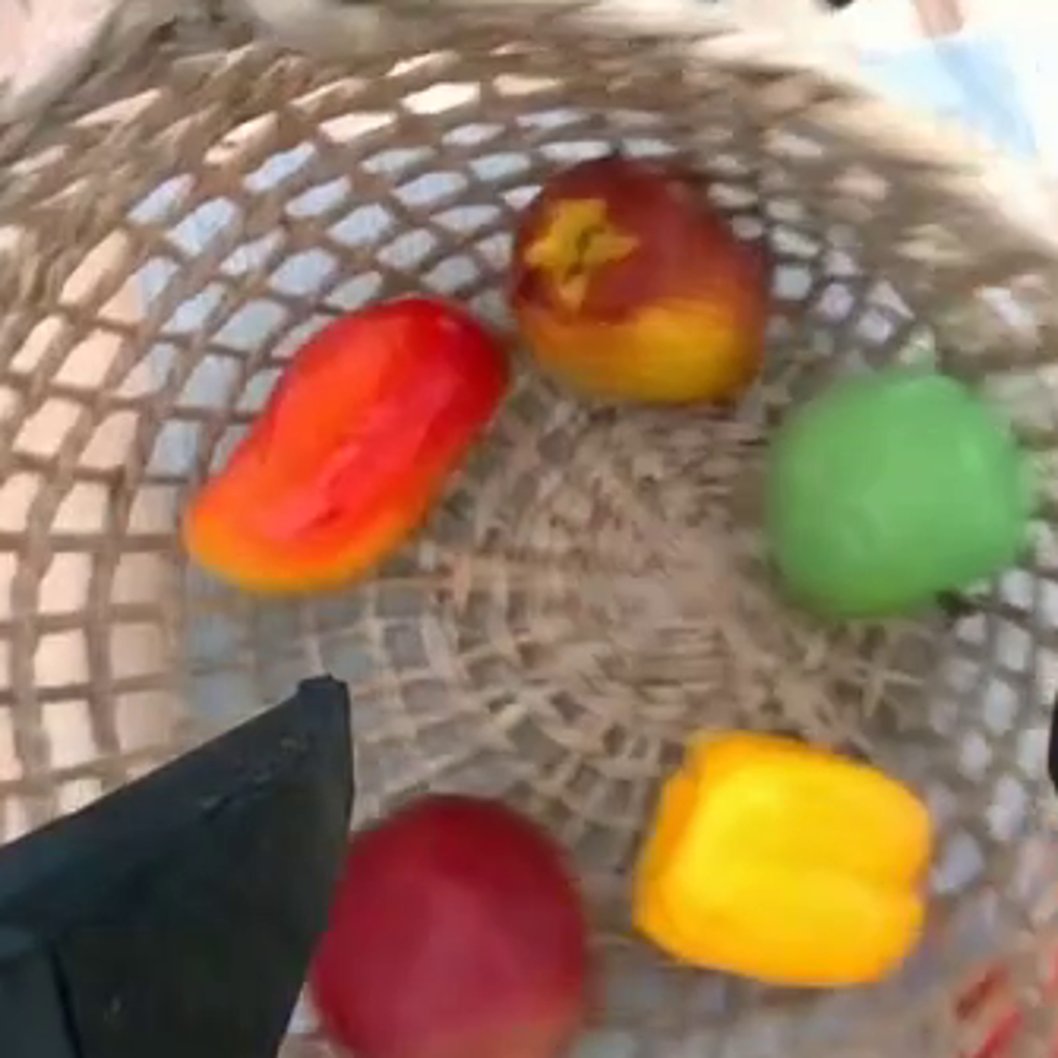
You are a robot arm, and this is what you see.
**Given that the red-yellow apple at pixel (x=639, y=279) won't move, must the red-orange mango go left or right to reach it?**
right

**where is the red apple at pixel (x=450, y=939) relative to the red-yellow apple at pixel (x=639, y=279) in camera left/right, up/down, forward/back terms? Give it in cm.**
left 4.7, down 17.3, back 3.9

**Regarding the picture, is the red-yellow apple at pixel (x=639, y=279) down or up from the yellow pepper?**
up

